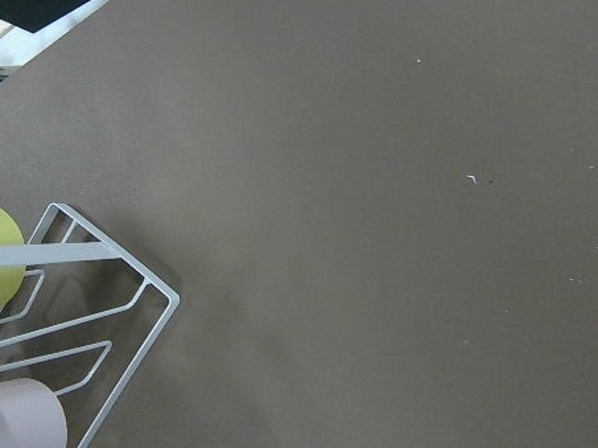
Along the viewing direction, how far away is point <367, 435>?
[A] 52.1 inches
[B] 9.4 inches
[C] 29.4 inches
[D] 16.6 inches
[D] 16.6 inches

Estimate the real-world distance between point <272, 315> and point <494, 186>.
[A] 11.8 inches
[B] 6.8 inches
[B] 6.8 inches

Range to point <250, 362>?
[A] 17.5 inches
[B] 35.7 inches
[A] 17.5 inches

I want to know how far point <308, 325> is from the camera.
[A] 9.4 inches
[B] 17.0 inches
[B] 17.0 inches

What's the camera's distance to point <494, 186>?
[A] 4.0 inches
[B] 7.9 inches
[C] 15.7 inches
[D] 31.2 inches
[C] 15.7 inches

